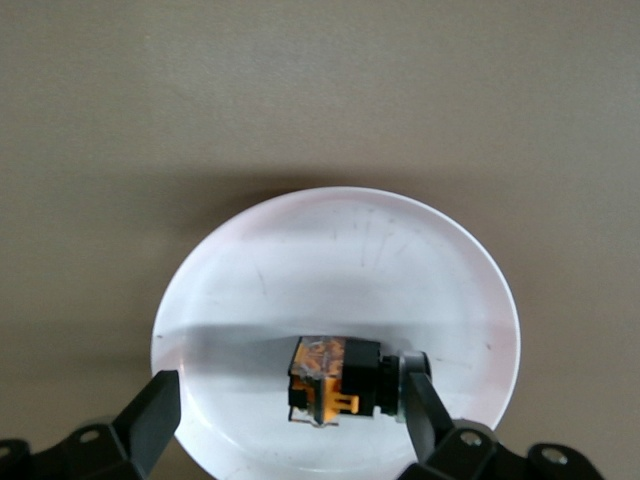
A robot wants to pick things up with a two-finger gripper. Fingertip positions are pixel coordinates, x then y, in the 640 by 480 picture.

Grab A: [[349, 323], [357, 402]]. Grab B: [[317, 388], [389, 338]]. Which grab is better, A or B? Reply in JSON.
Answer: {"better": "A", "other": "too_narrow"}

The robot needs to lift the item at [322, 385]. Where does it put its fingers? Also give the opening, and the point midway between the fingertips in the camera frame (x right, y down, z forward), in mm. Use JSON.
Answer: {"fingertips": [[267, 364], [411, 369]], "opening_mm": 76, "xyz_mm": [10, 66, 204]}

